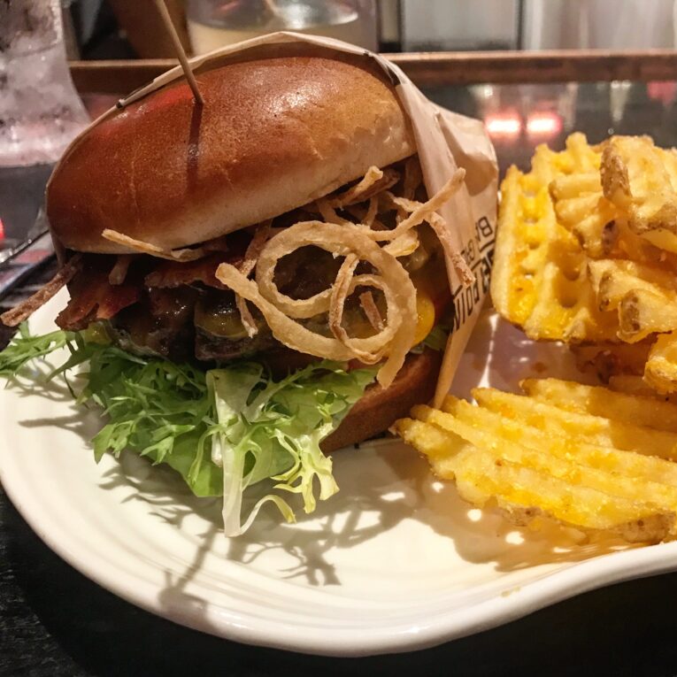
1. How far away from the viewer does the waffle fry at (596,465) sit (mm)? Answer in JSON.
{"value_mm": 255}
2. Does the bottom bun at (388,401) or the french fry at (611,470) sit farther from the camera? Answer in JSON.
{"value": "bottom bun"}
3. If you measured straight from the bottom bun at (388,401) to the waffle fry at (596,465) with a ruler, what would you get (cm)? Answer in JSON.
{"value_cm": 6.4}
